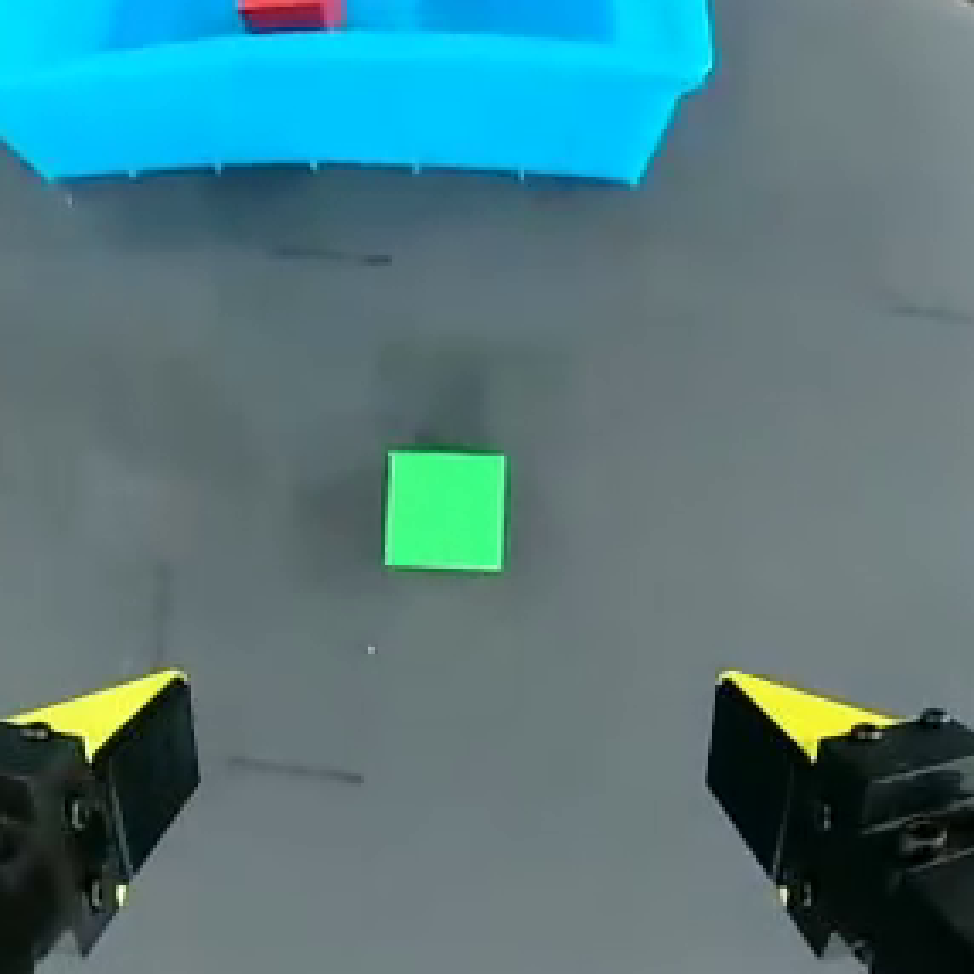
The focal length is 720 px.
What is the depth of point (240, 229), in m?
0.22
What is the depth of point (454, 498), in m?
0.18
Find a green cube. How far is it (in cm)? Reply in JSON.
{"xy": [444, 498], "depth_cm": 18.0}
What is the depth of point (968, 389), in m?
0.22
